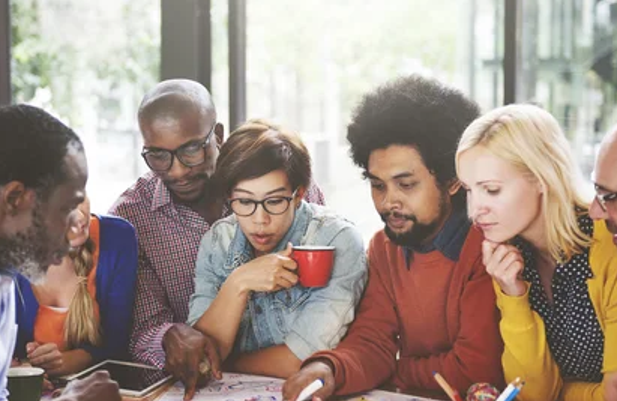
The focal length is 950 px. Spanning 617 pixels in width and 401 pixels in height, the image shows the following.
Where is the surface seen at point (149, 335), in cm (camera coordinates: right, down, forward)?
(-44, 38, 261)

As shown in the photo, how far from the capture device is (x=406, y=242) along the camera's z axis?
253 cm

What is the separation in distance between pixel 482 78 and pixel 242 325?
5.67ft

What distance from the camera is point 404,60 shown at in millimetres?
4146

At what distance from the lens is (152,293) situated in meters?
2.83

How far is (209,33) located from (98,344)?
1.96 meters

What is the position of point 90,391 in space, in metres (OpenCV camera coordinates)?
(-0.43, 0.38, 1.85)

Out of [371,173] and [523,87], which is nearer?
[371,173]

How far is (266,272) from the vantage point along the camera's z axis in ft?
8.09

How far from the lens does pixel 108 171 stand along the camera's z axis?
4679 millimetres

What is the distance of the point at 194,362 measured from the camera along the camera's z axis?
238cm

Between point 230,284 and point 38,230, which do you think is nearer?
point 38,230

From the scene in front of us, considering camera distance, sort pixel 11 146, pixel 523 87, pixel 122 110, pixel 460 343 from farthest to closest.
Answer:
pixel 122 110, pixel 523 87, pixel 460 343, pixel 11 146

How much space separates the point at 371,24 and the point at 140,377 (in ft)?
7.50

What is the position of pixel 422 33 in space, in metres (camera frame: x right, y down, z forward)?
(0.49, -0.72, 4.12)

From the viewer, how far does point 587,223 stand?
232 cm

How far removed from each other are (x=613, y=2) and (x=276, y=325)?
11.2 ft

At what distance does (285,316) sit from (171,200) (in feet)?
2.24

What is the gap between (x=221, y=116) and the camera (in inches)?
168

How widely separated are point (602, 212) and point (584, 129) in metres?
2.89

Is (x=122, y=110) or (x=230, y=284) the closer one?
(x=230, y=284)

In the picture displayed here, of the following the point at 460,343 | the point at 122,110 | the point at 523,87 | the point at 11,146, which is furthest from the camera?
the point at 122,110

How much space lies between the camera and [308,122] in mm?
4434
